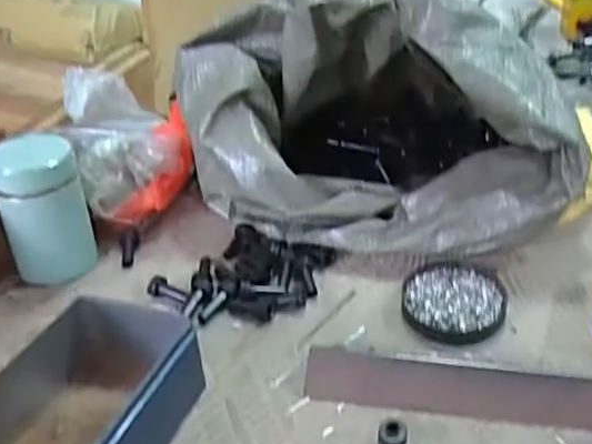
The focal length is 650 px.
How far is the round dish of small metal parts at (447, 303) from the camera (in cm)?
53.0
